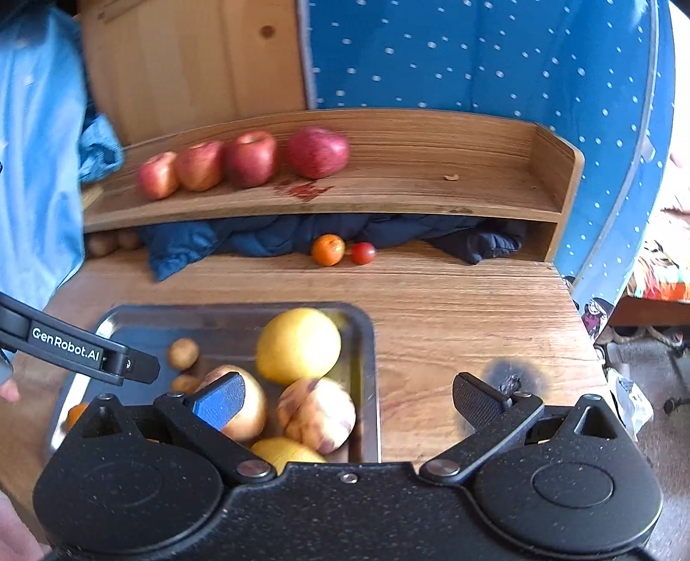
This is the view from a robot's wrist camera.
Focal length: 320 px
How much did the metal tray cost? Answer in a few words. Can't tell from the photo.
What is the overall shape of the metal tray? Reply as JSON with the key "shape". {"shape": "rectangle with rounded corners"}
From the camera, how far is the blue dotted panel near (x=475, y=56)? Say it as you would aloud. two hundred seventy-two millimetres
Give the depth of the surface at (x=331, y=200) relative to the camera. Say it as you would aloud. three hundred fifteen millimetres
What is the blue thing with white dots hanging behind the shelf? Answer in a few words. Spotted blue fabric, like a curtain.
